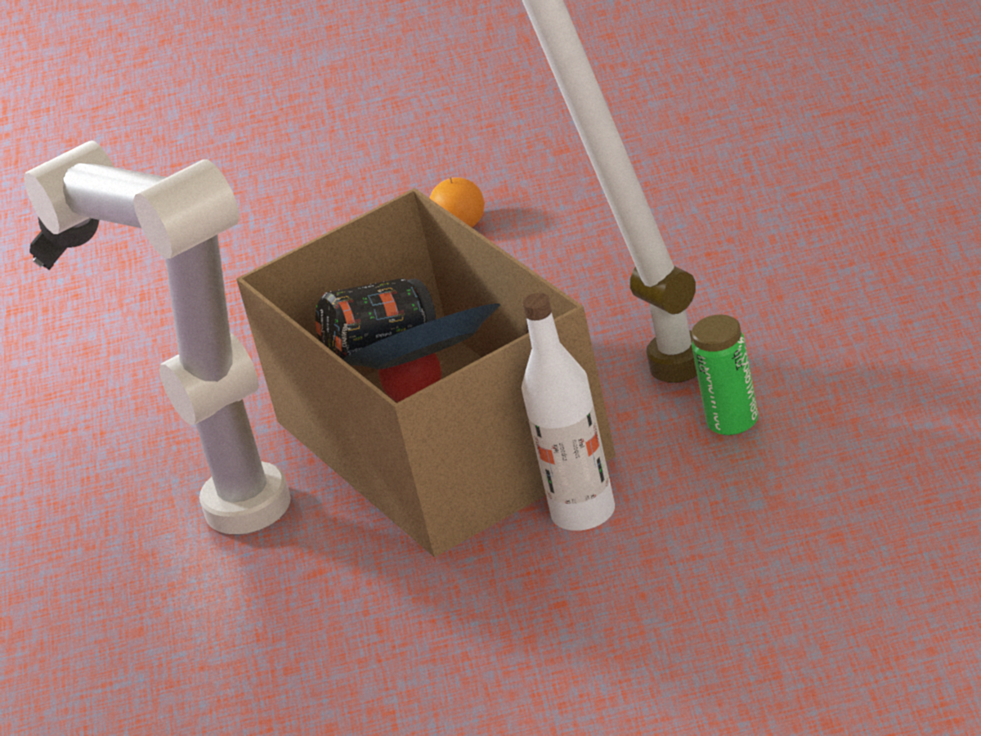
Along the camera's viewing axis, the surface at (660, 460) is 12.5ft out.
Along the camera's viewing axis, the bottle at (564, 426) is 11.9ft out.
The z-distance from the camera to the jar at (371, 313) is 12.6ft.
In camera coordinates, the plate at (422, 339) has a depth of 12.3ft.
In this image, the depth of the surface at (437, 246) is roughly 13.1ft.
